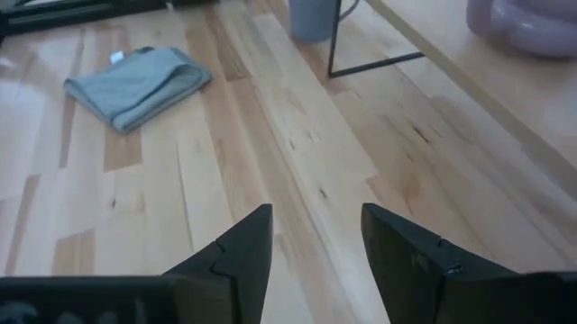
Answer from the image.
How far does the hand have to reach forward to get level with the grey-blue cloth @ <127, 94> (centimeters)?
Around 32.7 centimeters forward.
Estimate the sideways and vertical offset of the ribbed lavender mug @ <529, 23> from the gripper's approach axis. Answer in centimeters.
To line the gripper up with the ribbed lavender mug @ <529, 23> in its own frame, it should move 16.1 centimeters right and 7.6 centimeters up.
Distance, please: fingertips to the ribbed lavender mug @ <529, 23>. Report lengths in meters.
The ribbed lavender mug @ <529, 23> is 0.223 meters away.
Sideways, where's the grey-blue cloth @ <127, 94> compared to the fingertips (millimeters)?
241 millimeters left, more or less.
